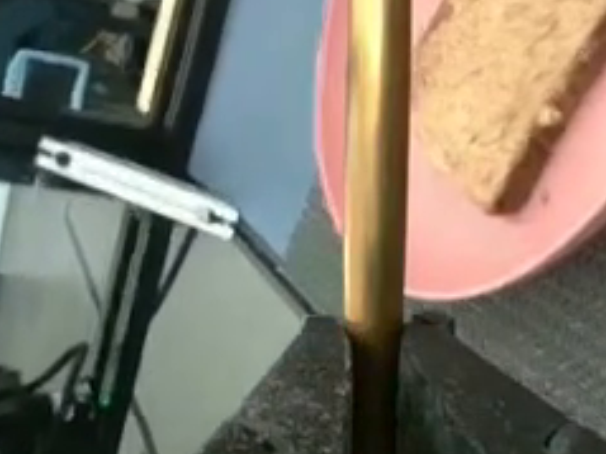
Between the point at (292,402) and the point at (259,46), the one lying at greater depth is the point at (259,46).
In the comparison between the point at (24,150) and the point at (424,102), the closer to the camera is the point at (424,102).
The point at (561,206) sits 244mm from the camera.
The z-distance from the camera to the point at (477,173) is 269mm.
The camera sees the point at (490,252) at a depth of 259mm.
